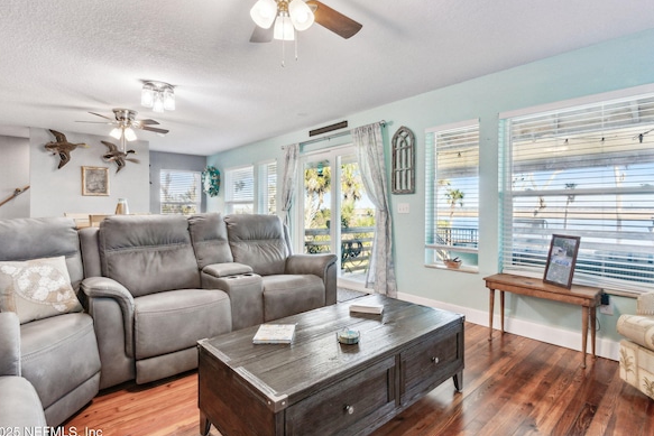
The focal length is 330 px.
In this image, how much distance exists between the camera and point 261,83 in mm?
3522

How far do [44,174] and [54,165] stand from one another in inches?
8.0

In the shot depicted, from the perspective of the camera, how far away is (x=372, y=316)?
2.04 m

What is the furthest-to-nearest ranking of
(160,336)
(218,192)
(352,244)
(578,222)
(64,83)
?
(218,192) > (352,244) > (64,83) > (578,222) > (160,336)

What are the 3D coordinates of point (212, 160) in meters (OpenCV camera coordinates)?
(-2.76, -1.39, 8.11)

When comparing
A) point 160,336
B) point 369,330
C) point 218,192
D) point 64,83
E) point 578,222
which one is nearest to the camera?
point 369,330

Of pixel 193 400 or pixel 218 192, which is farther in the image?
pixel 218 192

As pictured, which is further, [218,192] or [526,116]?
[218,192]

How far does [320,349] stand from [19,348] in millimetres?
1269

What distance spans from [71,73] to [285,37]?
8.96ft

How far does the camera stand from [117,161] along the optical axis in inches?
243

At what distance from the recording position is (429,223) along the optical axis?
379cm

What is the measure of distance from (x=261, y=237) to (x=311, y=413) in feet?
7.96

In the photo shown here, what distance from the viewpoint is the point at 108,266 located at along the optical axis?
252 centimetres

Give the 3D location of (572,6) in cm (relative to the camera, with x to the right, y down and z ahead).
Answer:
(160, -138, 209)

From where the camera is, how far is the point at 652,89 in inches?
91.8

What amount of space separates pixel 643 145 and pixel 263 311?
10.6 feet

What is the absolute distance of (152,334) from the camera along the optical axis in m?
2.15

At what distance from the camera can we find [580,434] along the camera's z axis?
1667 millimetres

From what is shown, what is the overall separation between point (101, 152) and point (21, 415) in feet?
20.1

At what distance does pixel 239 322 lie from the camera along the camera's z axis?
2619 mm

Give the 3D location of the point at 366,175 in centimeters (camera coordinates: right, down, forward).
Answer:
(52, -56, 435)

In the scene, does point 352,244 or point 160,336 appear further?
point 352,244
